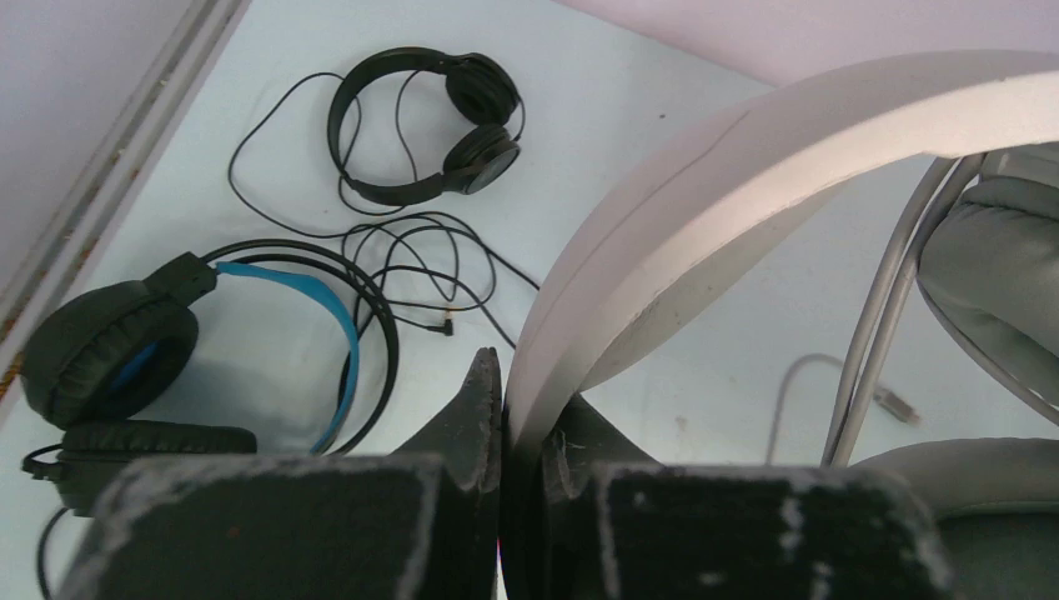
The breadth of the slim black headphones at column 480, row 86 is about 6.3 inches.
The grey ear cushion at column 990, row 250 lies at roughly 4.3 inches from the camera.
The distance from the slim black headphones at column 480, row 86 to the grey ear cushion at column 990, row 250 is 17.1 inches.
The z-distance from the camera to the slim black headphones at column 480, row 86 is 18.9 inches.
